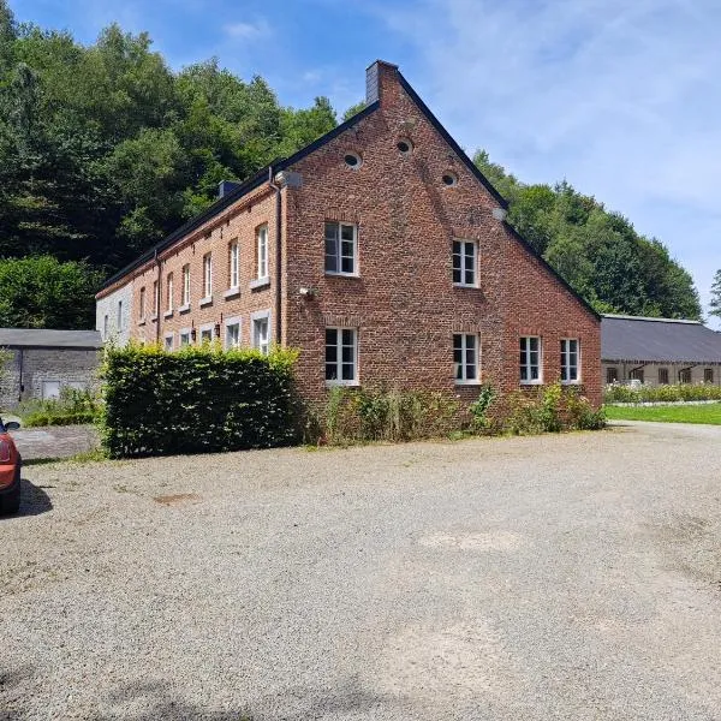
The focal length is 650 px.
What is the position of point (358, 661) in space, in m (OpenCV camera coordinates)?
(-0.01, 1.77, 3.83)

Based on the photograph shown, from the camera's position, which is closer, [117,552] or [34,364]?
[117,552]

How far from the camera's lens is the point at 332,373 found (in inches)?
643

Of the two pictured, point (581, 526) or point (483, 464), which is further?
point (483, 464)

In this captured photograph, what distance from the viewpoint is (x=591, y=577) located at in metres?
5.46

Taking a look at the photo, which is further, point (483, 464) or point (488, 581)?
point (483, 464)

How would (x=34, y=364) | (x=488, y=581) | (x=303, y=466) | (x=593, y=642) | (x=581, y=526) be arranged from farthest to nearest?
(x=34, y=364)
(x=303, y=466)
(x=581, y=526)
(x=488, y=581)
(x=593, y=642)

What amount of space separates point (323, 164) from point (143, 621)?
14.0 meters

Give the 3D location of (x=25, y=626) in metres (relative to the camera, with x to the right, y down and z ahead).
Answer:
(-2.22, 1.76, 4.31)

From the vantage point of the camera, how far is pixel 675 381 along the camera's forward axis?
148ft

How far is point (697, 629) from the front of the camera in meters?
4.39

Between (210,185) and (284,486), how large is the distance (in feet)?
127

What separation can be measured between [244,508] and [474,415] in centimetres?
1115

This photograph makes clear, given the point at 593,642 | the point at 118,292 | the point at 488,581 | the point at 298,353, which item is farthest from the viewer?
the point at 118,292

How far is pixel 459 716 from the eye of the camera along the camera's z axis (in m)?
3.22

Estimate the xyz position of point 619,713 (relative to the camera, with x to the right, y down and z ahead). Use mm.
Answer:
(1306, 1779, 3281)

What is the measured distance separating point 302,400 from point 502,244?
8.33m

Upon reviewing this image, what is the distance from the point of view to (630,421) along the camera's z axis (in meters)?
24.0

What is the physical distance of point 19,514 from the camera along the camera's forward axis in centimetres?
776

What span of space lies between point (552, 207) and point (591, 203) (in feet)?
25.8

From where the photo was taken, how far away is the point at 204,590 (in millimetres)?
5066

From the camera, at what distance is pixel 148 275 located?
92.3 ft

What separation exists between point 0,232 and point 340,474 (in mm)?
39178
